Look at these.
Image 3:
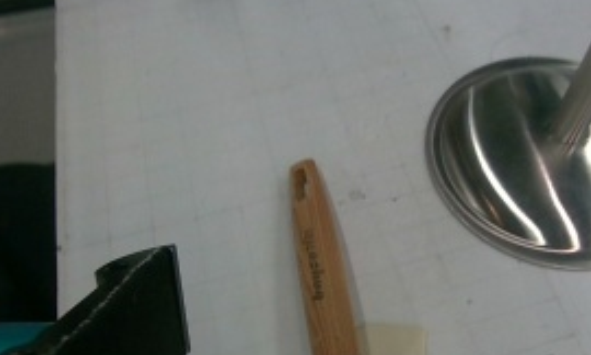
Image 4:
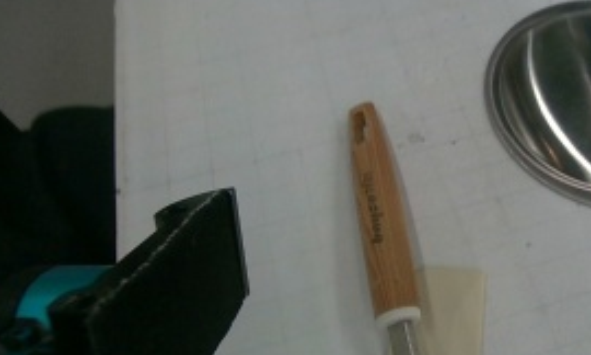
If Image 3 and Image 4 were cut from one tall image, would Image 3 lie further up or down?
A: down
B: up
B
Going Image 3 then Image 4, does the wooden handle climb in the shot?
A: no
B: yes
B
